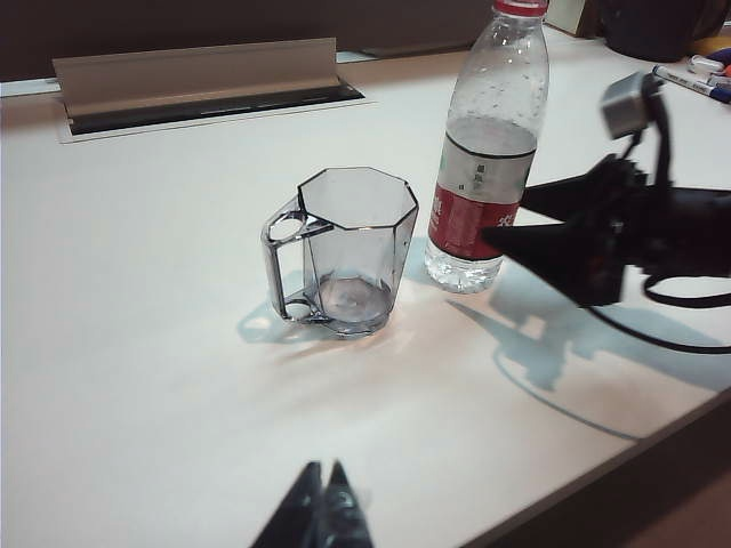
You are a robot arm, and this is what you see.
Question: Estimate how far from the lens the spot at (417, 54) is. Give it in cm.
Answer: around 93.4 centimeters

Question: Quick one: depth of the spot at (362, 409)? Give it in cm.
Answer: around 34.1 centimeters

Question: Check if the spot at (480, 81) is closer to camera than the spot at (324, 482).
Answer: no

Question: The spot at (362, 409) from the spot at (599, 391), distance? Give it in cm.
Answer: around 16.9 centimeters

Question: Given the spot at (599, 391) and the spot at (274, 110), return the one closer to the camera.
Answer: the spot at (599, 391)

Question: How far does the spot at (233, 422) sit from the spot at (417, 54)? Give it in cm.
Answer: around 79.8 centimeters

